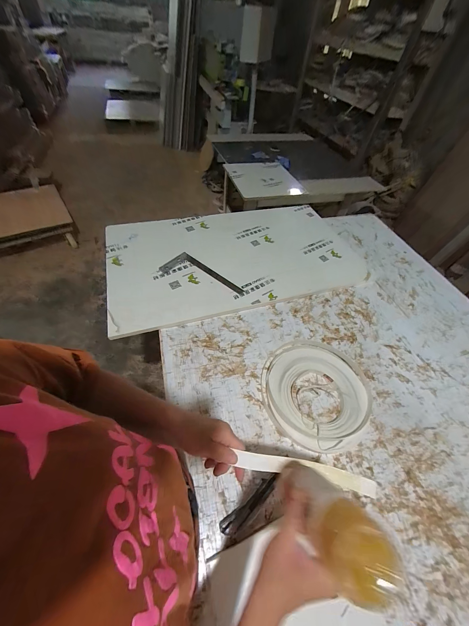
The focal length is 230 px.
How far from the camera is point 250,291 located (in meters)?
0.797

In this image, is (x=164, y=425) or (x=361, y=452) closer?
(x=164, y=425)

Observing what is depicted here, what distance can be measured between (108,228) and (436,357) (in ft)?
4.398

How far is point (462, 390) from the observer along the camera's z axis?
0.661 meters

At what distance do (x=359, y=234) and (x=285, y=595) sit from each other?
1251 millimetres

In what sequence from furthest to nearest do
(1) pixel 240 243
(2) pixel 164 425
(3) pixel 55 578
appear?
(1) pixel 240 243 → (2) pixel 164 425 → (3) pixel 55 578

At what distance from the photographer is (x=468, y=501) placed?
50.3 centimetres

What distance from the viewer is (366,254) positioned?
1.027m

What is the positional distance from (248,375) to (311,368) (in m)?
0.179

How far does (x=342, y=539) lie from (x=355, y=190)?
2481mm

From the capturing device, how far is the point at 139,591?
186mm

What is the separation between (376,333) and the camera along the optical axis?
0.761 meters

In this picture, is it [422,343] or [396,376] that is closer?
[396,376]

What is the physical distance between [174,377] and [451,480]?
0.693m

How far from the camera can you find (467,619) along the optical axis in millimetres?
397

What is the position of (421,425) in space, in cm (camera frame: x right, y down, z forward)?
(48.2, 29.0, 59.3)

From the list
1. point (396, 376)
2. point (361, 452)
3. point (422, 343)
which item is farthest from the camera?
point (422, 343)

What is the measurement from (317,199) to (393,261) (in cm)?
127.5

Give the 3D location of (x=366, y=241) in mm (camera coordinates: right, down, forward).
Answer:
(632, -341, 1097)

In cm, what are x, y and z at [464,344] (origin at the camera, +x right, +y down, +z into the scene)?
(76.8, 10.4, 76.7)

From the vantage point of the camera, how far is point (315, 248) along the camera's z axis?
99.0 cm

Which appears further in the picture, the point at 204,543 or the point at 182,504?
the point at 204,543

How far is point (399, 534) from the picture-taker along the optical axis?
1.514ft
